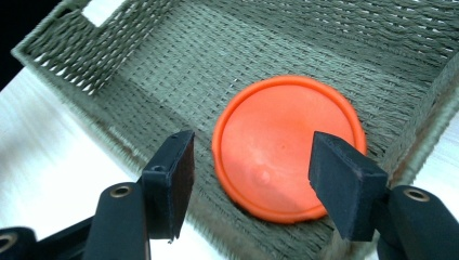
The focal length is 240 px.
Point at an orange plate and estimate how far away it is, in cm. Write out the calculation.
Position in the image: (287, 106)
Endpoints: (244, 208), (325, 84)
Span in pixels = sqrt((325 - 244)**2 + (208 - 84)**2) = 148 px
True span ~ 14.8 cm
Depth = focal length * true span / span in pixels = 240 * 14.8 / 148 = 24.0 cm
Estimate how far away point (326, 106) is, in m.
0.238
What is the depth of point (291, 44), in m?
0.300
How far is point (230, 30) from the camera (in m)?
0.340
